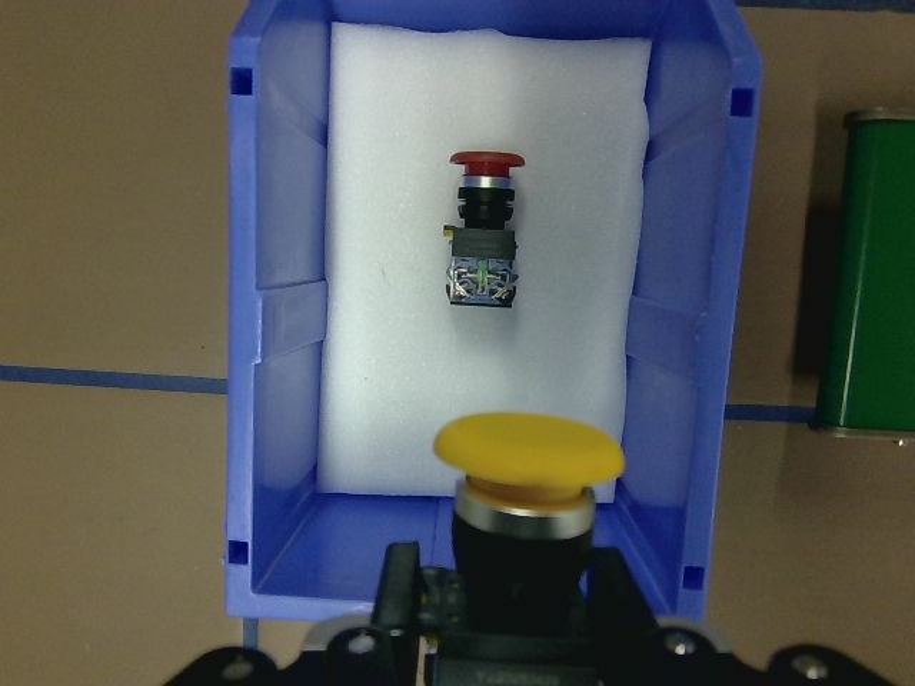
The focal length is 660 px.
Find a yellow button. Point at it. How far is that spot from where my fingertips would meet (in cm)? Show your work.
Where the fingertips would meet: pixel (512, 583), depth ≈ 16.0 cm
Yellow button: pixel (541, 450), depth ≈ 14.4 cm
Forward = object depth - fingertip depth = 14.4 - 16.0 = -1.6 cm
Right of the fingertips ≈ 0.5 cm
Down from the fingertips ≈ -3.5 cm
Straight-line distance = √(forward² + right² + down²) = √((-1.6)² + 0.5² + (-3.5)²) = 3.9 cm
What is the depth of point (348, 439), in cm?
38.0
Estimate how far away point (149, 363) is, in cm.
40.7
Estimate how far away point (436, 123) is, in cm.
36.0
